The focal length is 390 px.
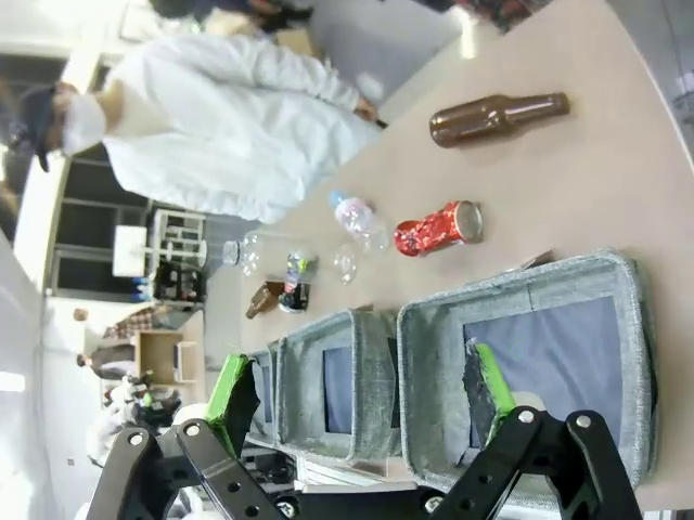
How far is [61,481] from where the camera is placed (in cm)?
308.7

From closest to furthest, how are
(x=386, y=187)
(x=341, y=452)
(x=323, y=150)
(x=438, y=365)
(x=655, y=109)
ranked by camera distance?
(x=655, y=109), (x=438, y=365), (x=341, y=452), (x=386, y=187), (x=323, y=150)

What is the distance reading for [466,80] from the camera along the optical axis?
507 millimetres

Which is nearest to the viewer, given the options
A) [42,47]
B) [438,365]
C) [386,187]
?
[438,365]

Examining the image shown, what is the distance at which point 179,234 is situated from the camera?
4634 millimetres

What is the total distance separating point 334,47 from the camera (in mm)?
2323

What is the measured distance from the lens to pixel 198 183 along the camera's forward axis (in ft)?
2.958

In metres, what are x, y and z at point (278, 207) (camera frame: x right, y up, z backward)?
(-0.178, 0.153, -0.991)

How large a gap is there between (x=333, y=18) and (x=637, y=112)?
2.590 meters

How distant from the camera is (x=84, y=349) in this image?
12.938ft

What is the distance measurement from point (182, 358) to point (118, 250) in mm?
3066

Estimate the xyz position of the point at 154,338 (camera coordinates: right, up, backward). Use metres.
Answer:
(-1.249, -0.459, -2.318)

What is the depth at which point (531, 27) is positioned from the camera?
1.345ft

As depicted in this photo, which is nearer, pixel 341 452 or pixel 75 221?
pixel 341 452

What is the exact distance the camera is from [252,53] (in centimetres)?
77.3

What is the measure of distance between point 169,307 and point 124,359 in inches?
32.70

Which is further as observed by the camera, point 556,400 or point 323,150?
point 323,150

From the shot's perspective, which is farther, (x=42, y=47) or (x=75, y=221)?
(x=75, y=221)

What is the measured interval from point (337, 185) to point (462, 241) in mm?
379

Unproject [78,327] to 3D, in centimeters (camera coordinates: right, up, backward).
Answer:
(-330.8, -74.0, -403.0)

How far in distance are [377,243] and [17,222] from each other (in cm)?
504.0

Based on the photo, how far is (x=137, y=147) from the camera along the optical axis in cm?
82.4

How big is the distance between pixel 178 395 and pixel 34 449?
8.508ft
